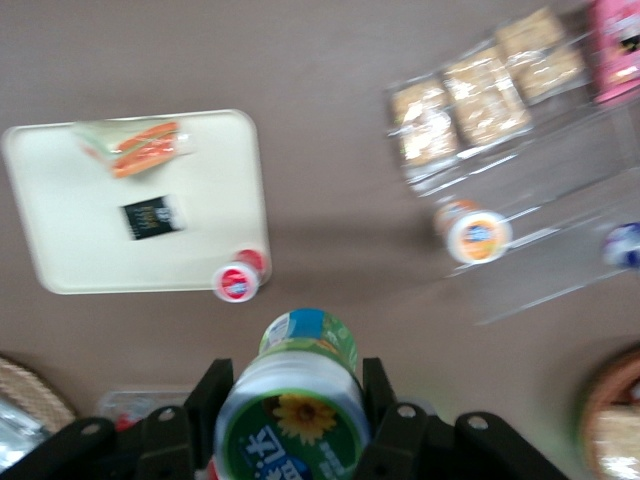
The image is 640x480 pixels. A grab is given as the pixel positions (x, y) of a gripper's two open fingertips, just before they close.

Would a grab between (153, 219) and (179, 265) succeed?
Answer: No

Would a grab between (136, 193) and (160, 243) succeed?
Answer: Yes

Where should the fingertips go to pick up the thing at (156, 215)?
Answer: [[143, 193], [160, 241]]

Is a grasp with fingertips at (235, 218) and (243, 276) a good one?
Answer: No

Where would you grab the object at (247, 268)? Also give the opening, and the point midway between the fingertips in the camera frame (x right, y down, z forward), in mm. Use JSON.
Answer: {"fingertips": [[218, 258], [263, 292]], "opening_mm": 79, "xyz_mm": [-117, 50, 544]}

